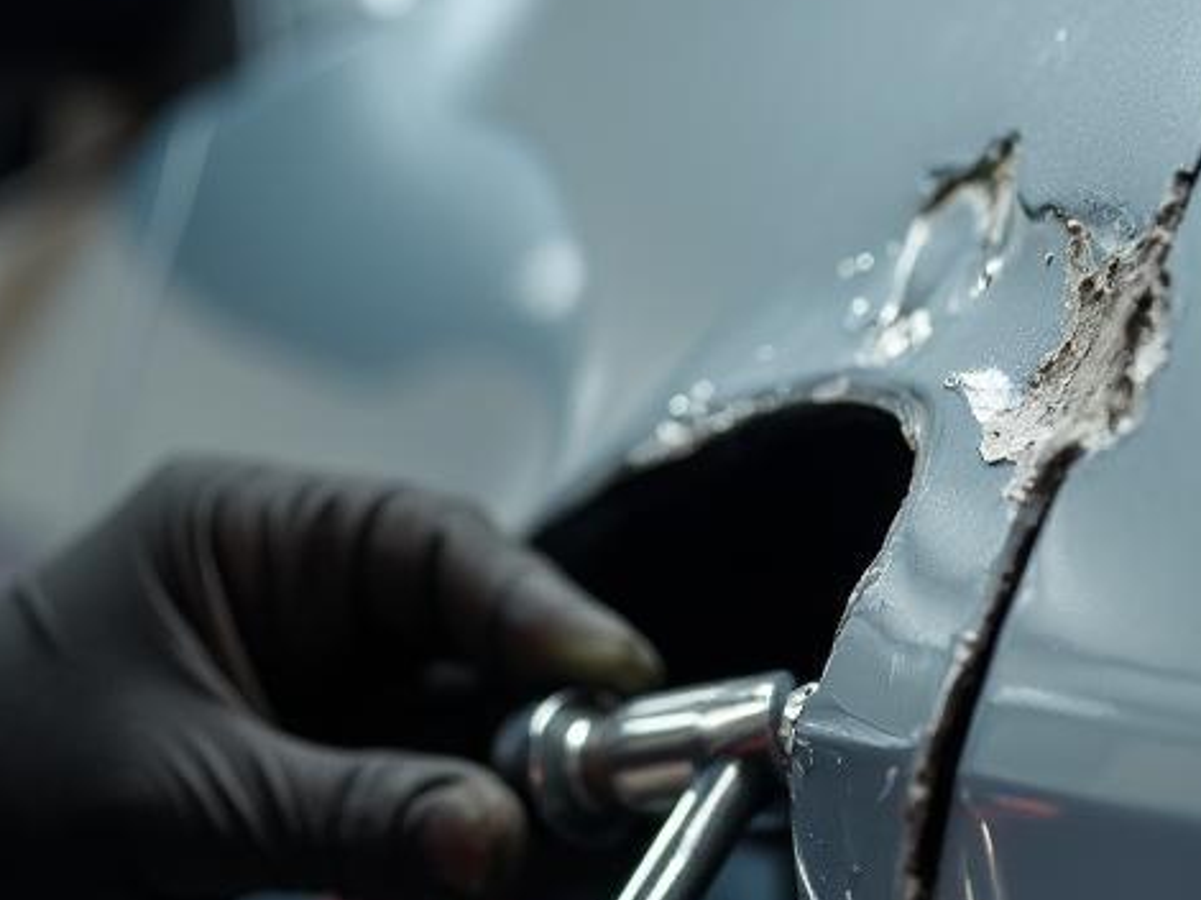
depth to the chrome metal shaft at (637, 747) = 0.651 m.
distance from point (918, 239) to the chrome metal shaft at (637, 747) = 0.099 m.
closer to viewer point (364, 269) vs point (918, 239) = Point (918, 239).
